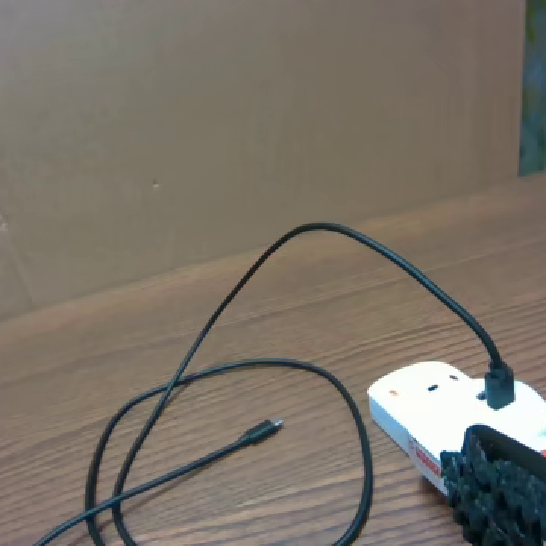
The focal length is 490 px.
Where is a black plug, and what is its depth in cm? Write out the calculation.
Position in the image: (501, 381)
Opposite edges: (498, 366), (498, 408)
Size in pixels = 408 - 366 = 42 px
Real size ~ 2.3 cm
Depth = focal length * real size / size in pixels = 490 * 2.3 / 42 = 26.8 cm
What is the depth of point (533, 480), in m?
0.073
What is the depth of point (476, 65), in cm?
58.7
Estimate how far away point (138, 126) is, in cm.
56.5
